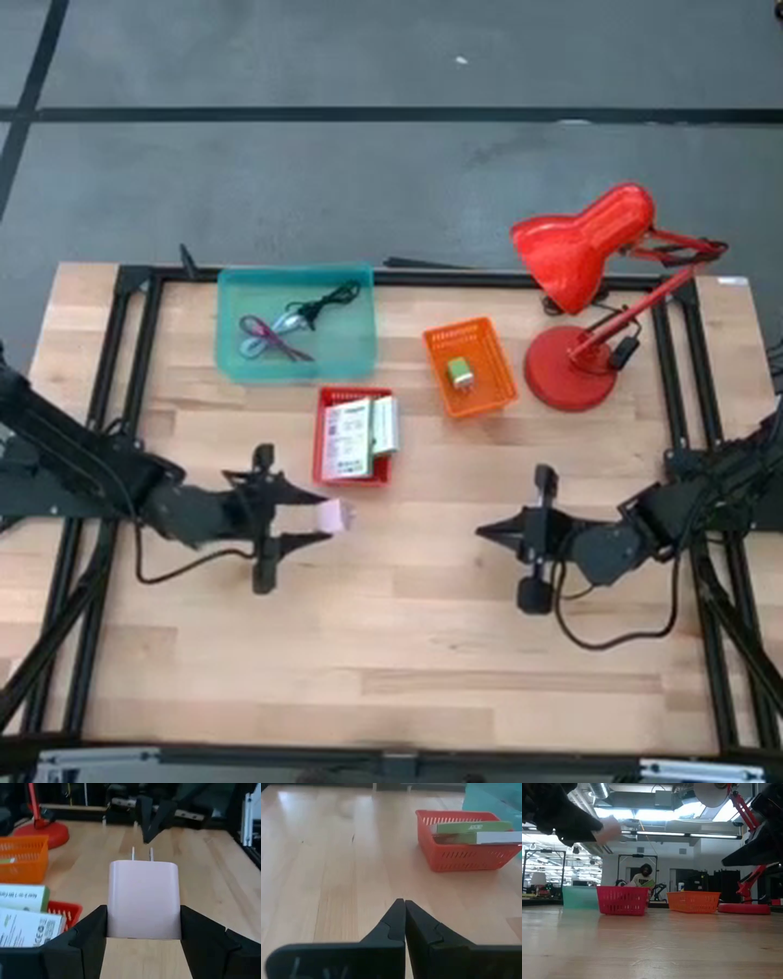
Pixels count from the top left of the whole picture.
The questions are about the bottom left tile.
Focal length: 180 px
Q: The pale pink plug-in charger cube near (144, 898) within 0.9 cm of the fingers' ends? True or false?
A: False.
